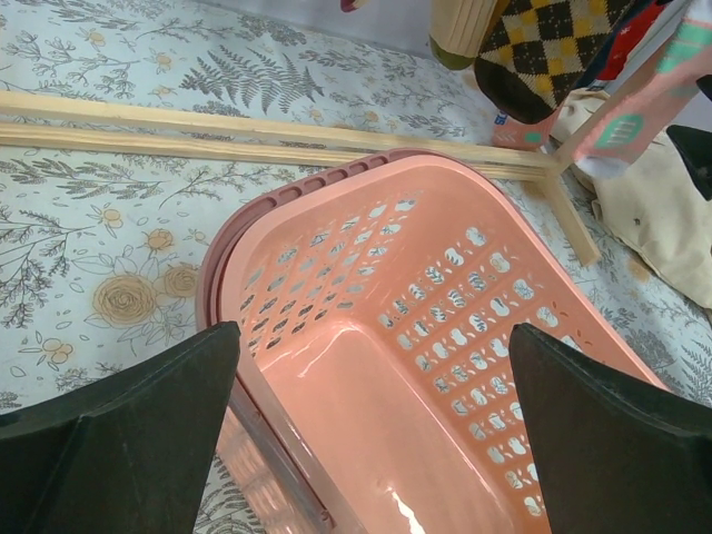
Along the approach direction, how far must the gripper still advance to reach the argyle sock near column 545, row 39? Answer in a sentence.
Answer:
The approach-axis offset between the TCP and the argyle sock near column 545, row 39 is 0.279 m.
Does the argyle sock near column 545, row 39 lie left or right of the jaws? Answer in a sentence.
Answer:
To grasp the argyle sock near column 545, row 39, the jaws have to slide right.
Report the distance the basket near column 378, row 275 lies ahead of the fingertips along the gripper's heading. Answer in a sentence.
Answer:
Ignoring sideways offset, the basket near column 378, row 275 is ahead of the fingertips along the tool axis by 0.139 m.
